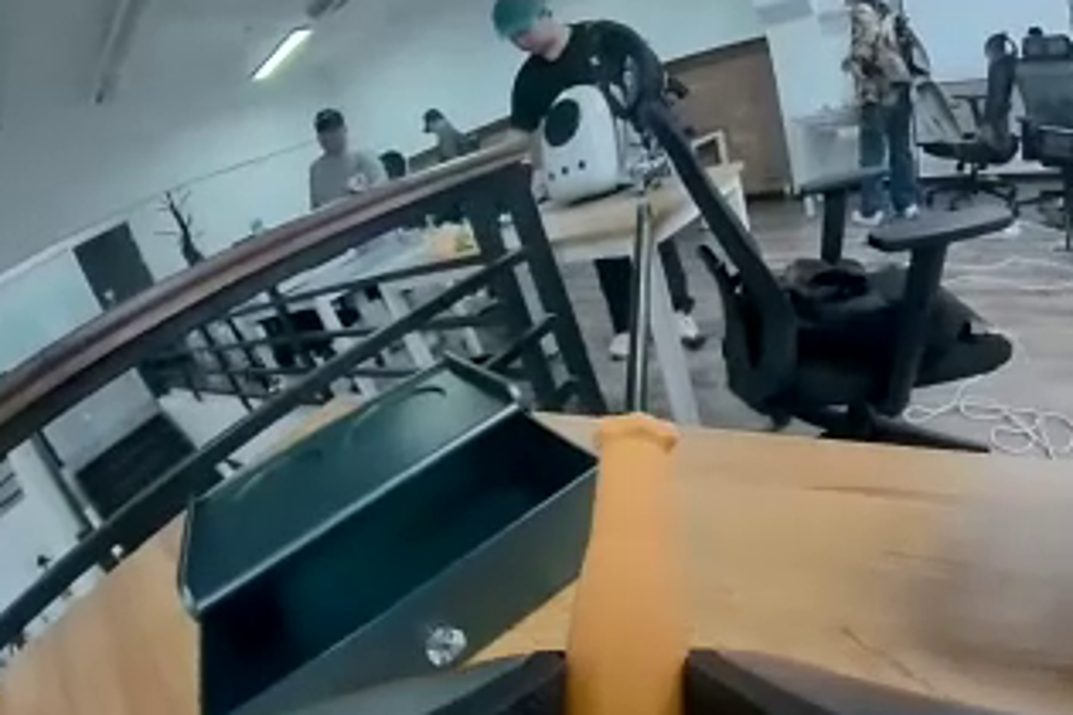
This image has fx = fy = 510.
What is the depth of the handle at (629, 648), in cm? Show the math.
Physical size ≈ 2.5 cm
Opposite edges: (566, 647), (689, 649)
Size in pixels = √((689 − 566)² + (649 − 647)²) = 123 px
Depth = focal length × physical size / size in pixels = 510 × 2.5 / 123 = 10.4 cm
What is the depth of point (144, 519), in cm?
53.9
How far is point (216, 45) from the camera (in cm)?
369.2
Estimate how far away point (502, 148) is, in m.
1.035
